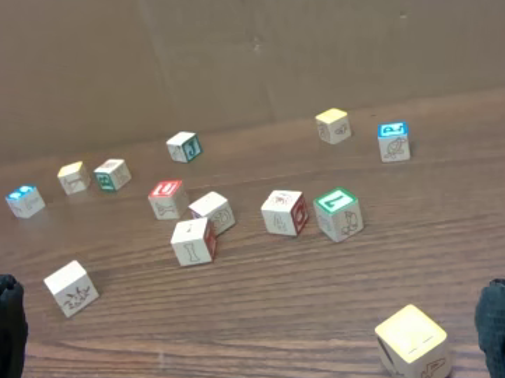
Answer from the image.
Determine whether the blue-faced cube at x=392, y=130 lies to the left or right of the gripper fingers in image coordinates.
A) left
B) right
B) right
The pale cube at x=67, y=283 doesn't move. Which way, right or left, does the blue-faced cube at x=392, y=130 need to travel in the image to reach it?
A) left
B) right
A) left
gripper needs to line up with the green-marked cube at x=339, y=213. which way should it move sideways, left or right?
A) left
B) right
B) right
